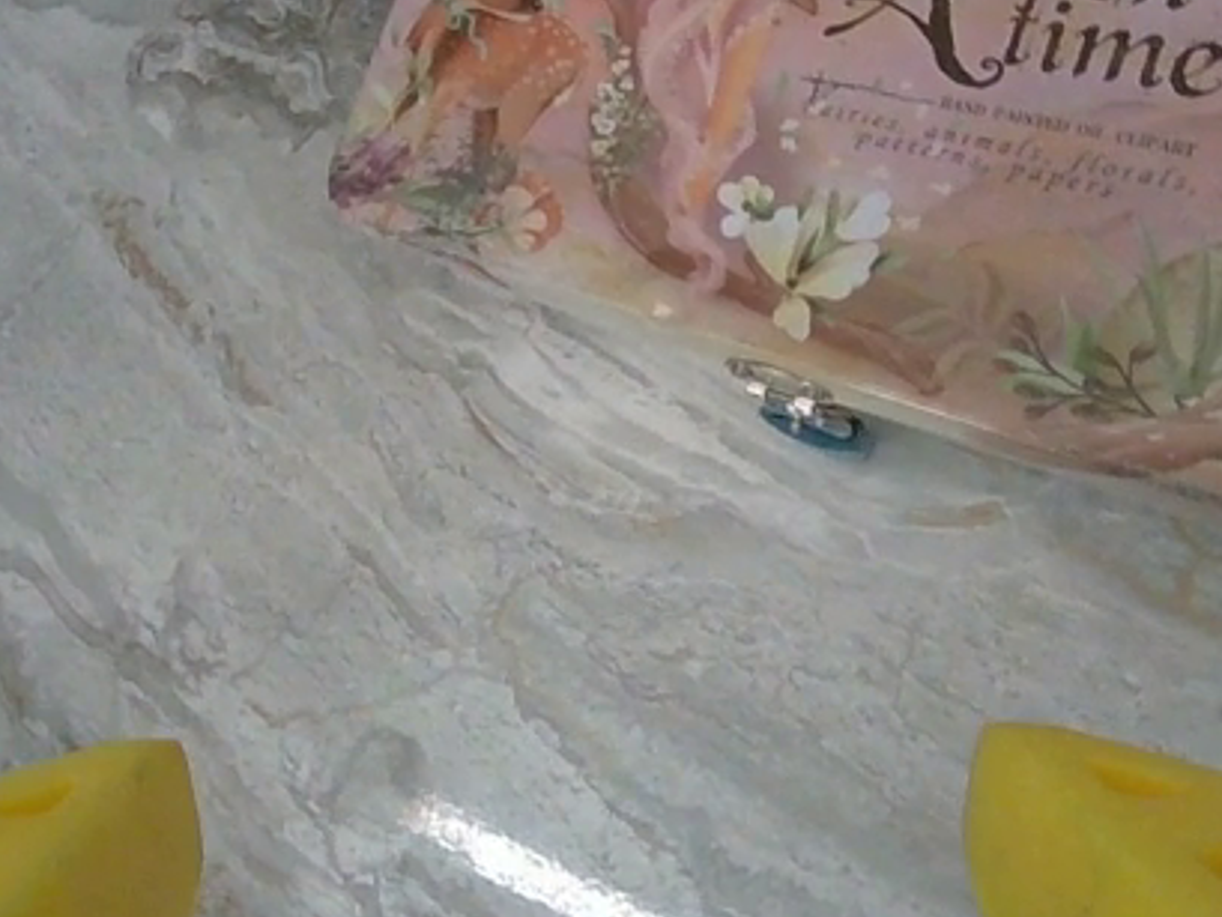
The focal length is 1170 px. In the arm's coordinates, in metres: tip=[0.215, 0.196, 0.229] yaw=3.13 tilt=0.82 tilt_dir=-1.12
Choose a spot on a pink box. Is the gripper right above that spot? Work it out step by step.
Pink box: at (1044, 49)
Where the gripper would land: (969, 701)
Gap right in the picture ≈ 0.039 m
Gap up in the picture ≈ 0.120 m
Picture right, in the arm's axes = (cos(yaw), sin(yaw)) = (cos(3.13), sin(3.13)) = (-1.000, 0.012)
Picture up, in the arm's axes = (-sin(yaw), cos(yaw)) = (-0.012, -1.000)
Move = gap right × picture right + gap up × picture up = 0.039 × (-1.000, 0.012) + 0.120 × (-0.012, -1.000) = (-0.040, -0.120) m
Goal = tip + move = (0.215, 0.196) + (-0.040, -0.120) = (0.175, 0.076) m
Length of the move = √((-0.040)² + (-0.120)²) = 0.126 m
Lined up (within 0.02 m)? 0.126 ≥ 0.02, so no
